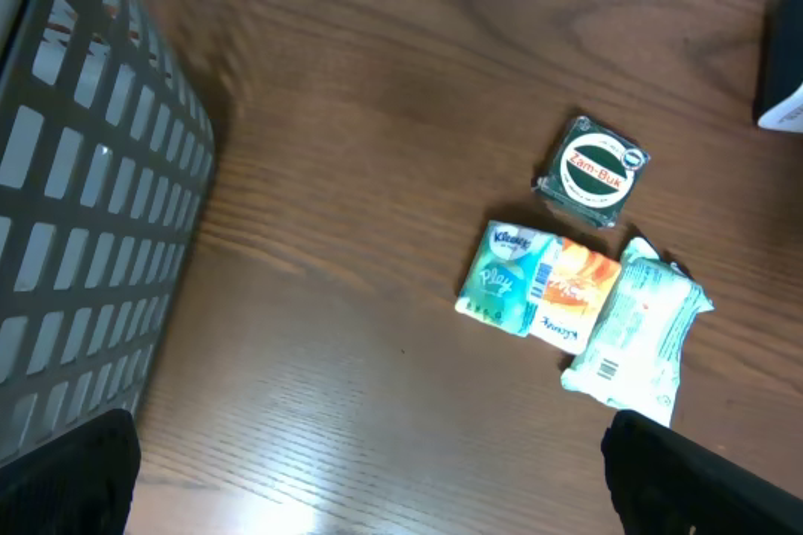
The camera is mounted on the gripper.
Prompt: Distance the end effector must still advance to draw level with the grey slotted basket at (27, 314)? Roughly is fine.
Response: Still 0.09 metres.

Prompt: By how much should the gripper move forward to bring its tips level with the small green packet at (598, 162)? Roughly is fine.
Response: 0.29 metres along the approach axis.

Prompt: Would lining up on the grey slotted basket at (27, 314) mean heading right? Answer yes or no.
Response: No

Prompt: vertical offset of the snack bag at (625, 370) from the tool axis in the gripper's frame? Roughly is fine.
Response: Move the gripper 0.15 metres down.

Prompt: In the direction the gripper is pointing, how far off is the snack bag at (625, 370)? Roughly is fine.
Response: Something like 0.21 metres.

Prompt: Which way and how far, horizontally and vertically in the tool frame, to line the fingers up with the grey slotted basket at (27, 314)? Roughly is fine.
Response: Move 0.13 metres left and 0.03 metres down.

